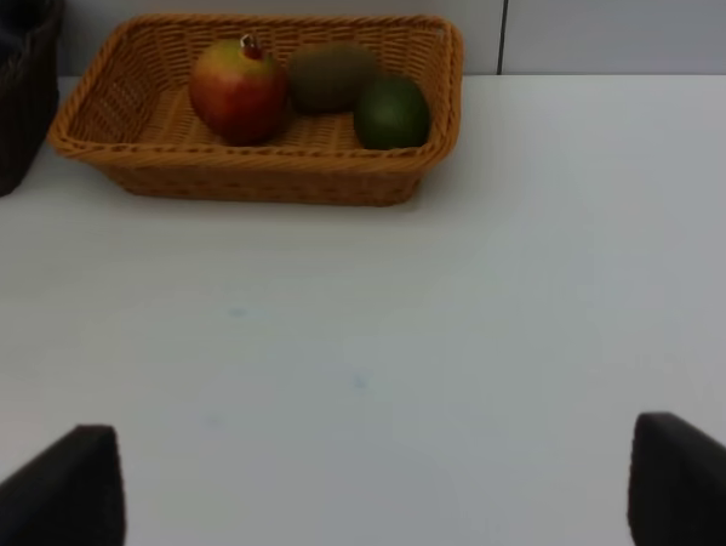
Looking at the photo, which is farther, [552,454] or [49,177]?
[49,177]

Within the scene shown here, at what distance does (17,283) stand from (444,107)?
33.5cm

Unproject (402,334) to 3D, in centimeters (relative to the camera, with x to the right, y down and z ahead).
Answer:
(2.6, 4.0, 47.4)

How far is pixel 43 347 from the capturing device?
0.480m

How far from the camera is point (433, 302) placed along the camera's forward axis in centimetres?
49.2

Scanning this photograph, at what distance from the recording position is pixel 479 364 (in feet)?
1.494

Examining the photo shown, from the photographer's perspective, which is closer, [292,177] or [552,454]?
[552,454]

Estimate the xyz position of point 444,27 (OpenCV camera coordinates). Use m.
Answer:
(0.068, -0.205, 0.614)

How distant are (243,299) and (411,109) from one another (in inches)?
7.48

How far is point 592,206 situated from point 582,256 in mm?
55

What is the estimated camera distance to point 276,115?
58.2 cm

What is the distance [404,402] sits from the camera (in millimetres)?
438

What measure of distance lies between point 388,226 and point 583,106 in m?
0.225

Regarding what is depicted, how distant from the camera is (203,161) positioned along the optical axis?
50.7 centimetres

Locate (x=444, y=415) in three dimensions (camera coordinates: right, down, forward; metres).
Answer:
(0.048, 0.084, 0.431)

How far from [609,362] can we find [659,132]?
25.0 cm

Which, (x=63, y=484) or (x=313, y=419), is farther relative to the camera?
(x=313, y=419)

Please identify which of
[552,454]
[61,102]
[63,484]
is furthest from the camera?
[61,102]

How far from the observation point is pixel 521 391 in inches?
17.32

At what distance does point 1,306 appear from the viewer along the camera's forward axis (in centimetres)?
50.8

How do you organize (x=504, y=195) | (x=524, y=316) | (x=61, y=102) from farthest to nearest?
(x=61, y=102)
(x=504, y=195)
(x=524, y=316)

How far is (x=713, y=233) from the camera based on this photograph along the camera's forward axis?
0.525 m

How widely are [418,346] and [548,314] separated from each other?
3.49 inches
